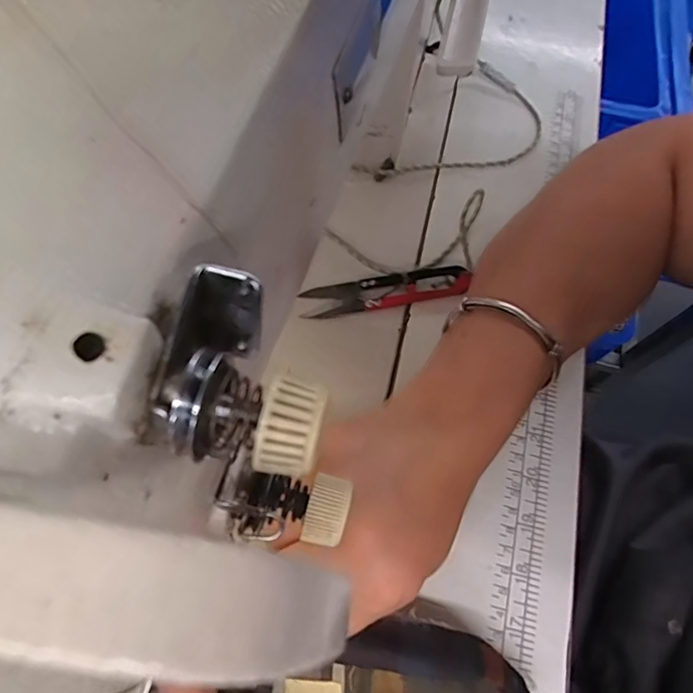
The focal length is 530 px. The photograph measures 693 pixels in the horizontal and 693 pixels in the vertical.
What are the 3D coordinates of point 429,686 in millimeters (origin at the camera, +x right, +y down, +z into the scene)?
(35, 143, 223)

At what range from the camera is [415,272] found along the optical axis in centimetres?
33.5

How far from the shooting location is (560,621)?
265 millimetres

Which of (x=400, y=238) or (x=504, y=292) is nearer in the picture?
(x=504, y=292)

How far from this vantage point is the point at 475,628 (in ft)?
0.86

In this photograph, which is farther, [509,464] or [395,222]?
[395,222]

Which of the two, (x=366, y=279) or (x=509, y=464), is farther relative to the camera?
(x=366, y=279)

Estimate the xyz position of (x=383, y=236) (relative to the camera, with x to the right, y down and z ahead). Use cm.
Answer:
(2.4, -7.3, 34.8)

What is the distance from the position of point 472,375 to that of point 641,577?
245 millimetres

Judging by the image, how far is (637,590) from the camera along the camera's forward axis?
14.65 inches

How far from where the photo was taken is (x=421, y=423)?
238mm

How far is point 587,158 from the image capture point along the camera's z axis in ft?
1.02

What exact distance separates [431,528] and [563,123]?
1.095 ft

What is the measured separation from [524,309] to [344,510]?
15.4 centimetres

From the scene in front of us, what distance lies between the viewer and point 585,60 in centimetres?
65.4

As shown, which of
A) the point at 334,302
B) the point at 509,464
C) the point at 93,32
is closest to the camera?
the point at 93,32

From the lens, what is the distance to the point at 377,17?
5.91 inches

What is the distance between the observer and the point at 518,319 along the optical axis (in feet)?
0.86

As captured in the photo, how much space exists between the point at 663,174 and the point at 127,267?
0.31 m

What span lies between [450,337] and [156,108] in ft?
0.67

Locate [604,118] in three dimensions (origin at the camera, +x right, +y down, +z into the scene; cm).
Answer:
(25.4, -22.5, 52.1)

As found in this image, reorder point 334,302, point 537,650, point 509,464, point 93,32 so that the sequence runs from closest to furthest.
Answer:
point 93,32 → point 537,650 → point 509,464 → point 334,302

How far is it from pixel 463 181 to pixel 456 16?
112 mm
